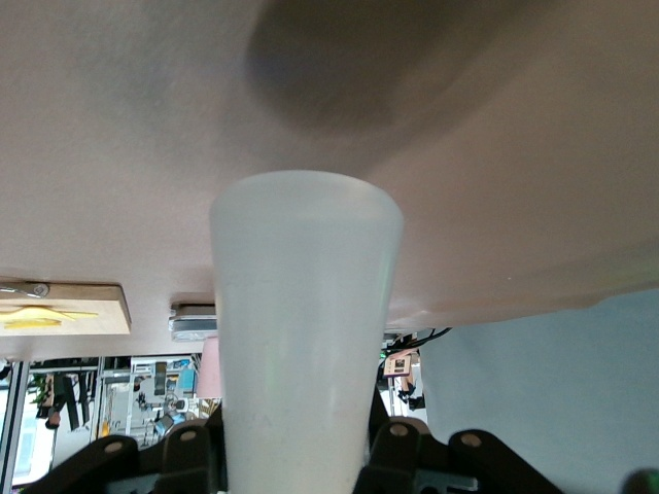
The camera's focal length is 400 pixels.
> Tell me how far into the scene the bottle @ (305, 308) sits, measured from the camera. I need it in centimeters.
Around 11.9 cm
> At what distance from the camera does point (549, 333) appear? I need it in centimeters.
Around 146.3 cm
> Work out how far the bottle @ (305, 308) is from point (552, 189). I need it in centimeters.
Around 19.4 cm
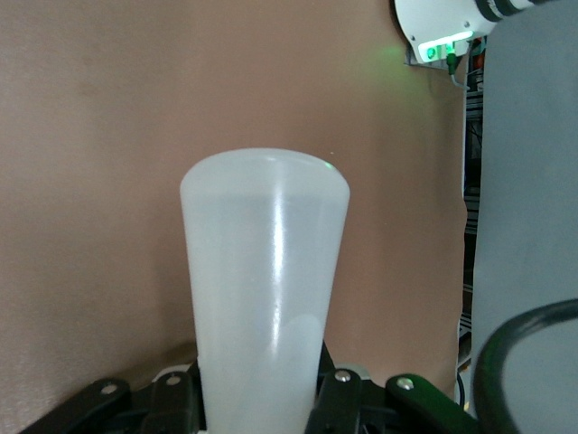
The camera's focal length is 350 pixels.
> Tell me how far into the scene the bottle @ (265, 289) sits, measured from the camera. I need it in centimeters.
Around 11.8 cm
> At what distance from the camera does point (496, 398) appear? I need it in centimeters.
Around 16.1 cm
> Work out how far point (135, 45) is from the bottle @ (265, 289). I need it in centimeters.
Around 30.0 cm
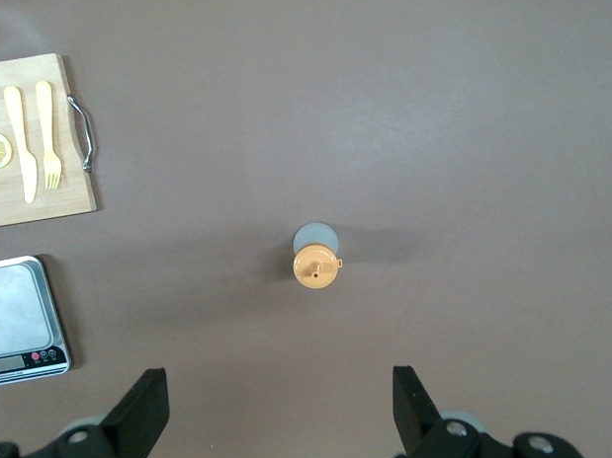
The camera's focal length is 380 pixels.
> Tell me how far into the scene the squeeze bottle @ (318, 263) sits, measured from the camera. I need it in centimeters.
Around 44.8 cm
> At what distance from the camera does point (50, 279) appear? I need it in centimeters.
Around 62.9 cm
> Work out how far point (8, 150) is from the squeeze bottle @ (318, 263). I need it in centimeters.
Around 51.8 cm
